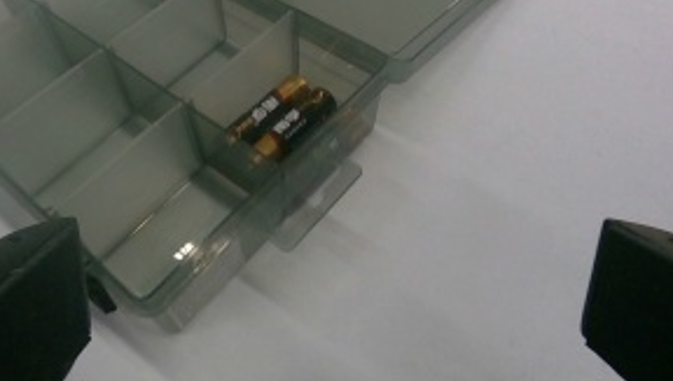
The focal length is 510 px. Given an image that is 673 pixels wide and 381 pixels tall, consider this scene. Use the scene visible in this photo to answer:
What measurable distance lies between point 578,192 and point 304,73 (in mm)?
130

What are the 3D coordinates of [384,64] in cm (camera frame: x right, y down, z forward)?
(1.8, -4.9, 20.3)

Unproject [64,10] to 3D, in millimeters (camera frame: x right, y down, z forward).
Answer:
(-129, -86, 232)

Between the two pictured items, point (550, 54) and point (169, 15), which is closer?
point (169, 15)

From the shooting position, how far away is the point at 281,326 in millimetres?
187

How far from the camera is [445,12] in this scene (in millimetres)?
269

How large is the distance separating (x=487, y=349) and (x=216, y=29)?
191 millimetres

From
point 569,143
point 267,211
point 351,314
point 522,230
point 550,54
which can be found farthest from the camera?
point 550,54

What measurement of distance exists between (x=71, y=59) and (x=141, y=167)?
99mm

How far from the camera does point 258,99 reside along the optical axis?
22.8cm

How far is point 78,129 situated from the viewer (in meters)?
0.212

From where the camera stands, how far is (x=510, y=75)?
25.5cm

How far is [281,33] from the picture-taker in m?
0.217

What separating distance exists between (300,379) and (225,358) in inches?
1.11

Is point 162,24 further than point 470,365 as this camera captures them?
Yes

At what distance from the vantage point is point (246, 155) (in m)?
0.185

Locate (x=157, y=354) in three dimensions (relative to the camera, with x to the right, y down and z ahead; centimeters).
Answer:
(-6.6, 6.0, 17.9)

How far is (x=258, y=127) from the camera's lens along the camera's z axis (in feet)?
0.712

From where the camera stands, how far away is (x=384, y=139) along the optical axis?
234 mm

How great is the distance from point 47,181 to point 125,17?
0.103 meters

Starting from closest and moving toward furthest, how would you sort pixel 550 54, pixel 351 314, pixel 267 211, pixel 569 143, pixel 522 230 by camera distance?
1. pixel 267 211
2. pixel 351 314
3. pixel 522 230
4. pixel 569 143
5. pixel 550 54

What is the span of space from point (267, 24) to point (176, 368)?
175 mm

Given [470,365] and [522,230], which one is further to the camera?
[522,230]
